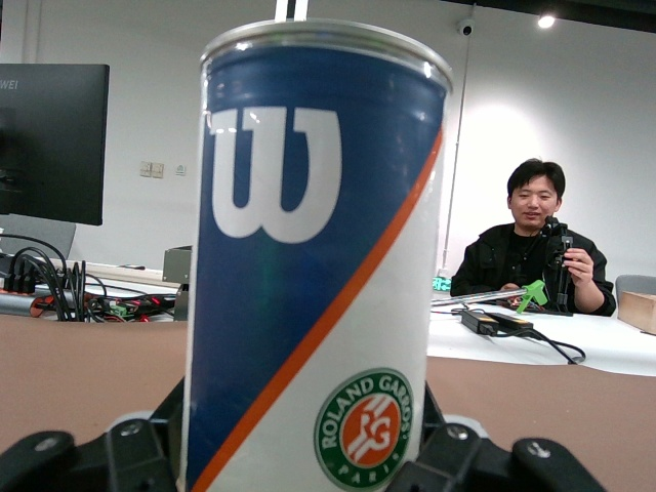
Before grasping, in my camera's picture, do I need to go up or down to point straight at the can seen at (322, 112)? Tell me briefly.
Direction: up.
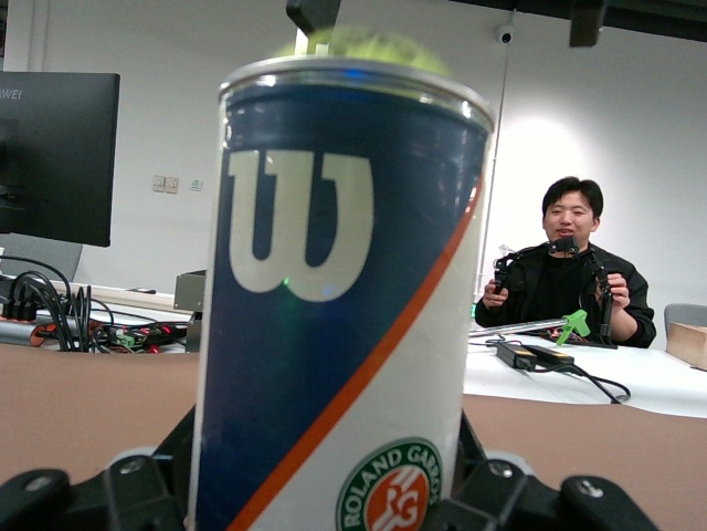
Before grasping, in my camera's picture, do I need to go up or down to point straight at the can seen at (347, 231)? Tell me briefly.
Direction: up.
